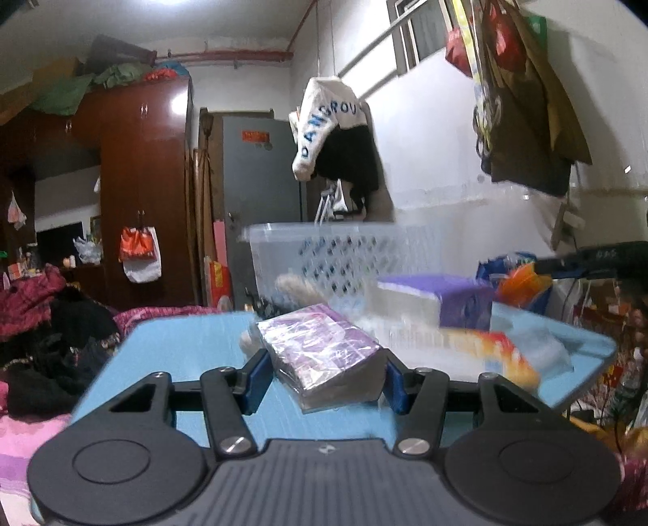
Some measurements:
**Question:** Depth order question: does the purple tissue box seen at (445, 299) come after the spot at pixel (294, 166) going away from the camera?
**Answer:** no

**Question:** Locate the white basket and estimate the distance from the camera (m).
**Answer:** (348, 251), 0.34m

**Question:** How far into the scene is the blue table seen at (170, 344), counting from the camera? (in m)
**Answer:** The blue table seen at (170, 344) sits about 0.32m away.

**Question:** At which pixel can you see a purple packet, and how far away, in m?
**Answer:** (319, 350), 0.14m

